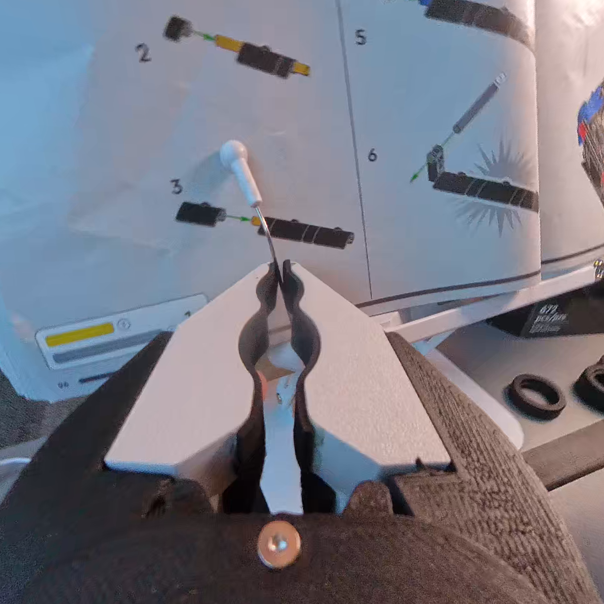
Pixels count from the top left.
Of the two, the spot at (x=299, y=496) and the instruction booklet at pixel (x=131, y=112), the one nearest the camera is the instruction booklet at pixel (x=131, y=112).
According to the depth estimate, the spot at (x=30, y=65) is 4.4 inches from the camera.
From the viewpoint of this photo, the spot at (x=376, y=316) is 7.0 inches away.
